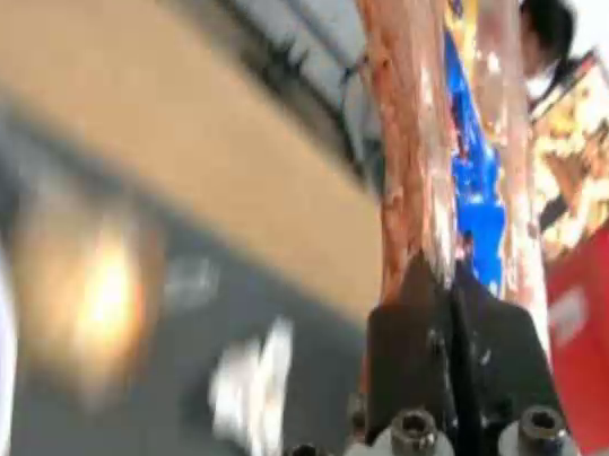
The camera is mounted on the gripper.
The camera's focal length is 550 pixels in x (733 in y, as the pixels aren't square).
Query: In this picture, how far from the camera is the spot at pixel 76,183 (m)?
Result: The spot at pixel 76,183 sits about 0.429 metres away.
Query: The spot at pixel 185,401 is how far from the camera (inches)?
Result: It's about 15.4 inches away.
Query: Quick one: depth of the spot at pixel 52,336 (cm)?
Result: It's 30.6 centimetres away.
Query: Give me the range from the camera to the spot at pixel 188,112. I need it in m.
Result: Looks like 0.605 metres.
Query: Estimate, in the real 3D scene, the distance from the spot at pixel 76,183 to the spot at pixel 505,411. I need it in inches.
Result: roughly 15.2 inches
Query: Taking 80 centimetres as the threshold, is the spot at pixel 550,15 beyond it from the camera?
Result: yes
